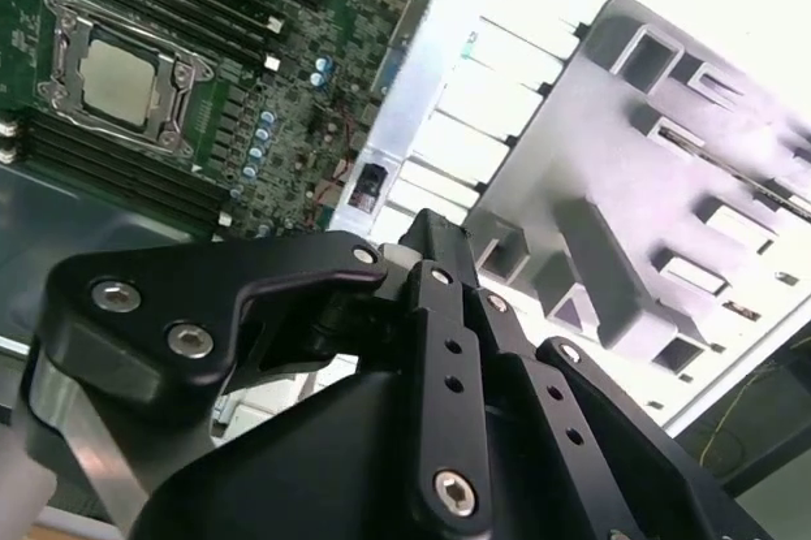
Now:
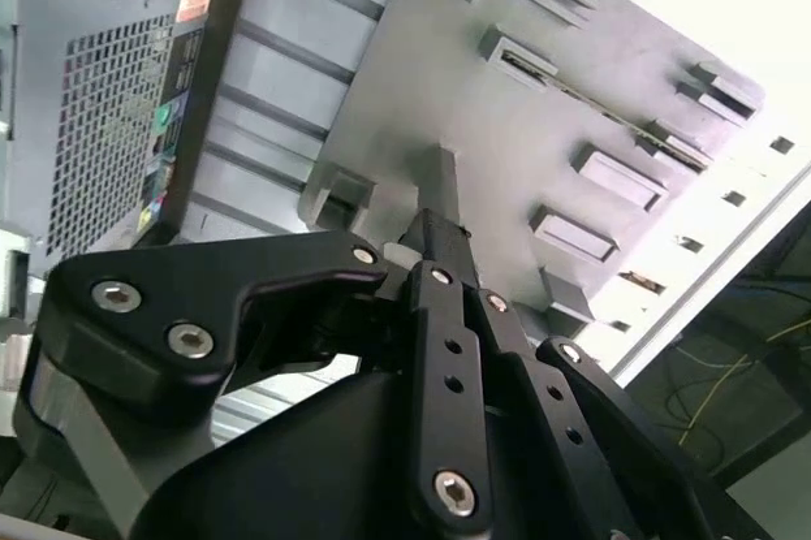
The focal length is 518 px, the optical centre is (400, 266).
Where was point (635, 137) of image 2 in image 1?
[755, 193]
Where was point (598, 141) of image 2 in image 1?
[720, 195]
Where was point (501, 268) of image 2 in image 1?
hidden
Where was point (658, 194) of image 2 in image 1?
[770, 240]
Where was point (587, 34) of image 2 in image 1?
[729, 112]
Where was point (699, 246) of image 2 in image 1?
[795, 280]
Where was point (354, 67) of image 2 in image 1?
[520, 133]
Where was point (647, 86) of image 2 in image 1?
[770, 151]
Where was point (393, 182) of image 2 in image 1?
[540, 229]
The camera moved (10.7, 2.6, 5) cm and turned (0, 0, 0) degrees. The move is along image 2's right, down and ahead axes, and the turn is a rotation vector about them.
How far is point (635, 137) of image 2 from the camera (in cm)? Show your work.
Match in image 1: (755, 193)
Lens distortion: small
Without the rotation = (755, 193) rotated by (0, 0, 0) degrees = (755, 193)
Shift in x = 755 - 635 = 120 px
Pixels from centre = 755 - 400 = 355 px
Depth = (focal length · move right - pixels from centre · move ahead) / shift = (518 · 10.7 - 355 · 5) / 120 = (5542.6 - 1775) / 120 = 3767.6 / 120 = 31.4 cm
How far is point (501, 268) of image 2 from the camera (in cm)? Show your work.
Match in image 1: hidden, so can't triangulate
Depth ≈ 36.3 cm
